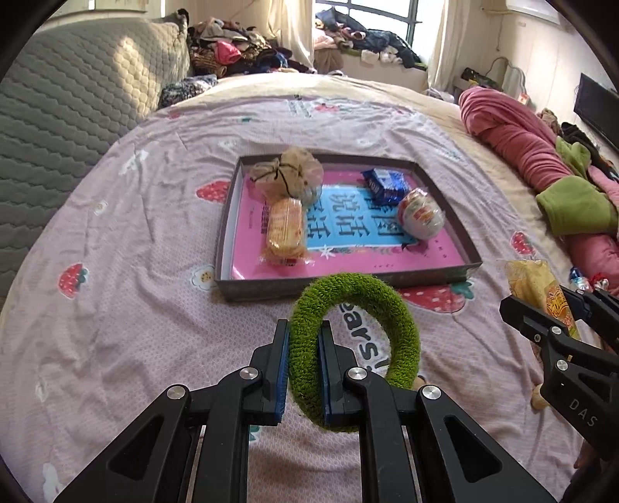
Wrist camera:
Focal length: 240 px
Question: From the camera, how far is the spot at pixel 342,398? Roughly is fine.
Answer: Approx. 7 centimetres.

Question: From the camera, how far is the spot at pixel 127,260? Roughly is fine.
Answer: Approx. 24 centimetres.

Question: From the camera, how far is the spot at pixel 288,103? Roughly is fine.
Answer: Approx. 59 centimetres.

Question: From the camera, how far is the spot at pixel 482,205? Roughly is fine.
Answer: Approx. 35 centimetres.

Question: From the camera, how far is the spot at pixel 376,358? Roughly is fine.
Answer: Approx. 19 centimetres.

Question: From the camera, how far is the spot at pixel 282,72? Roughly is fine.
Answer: Approx. 130 centimetres.

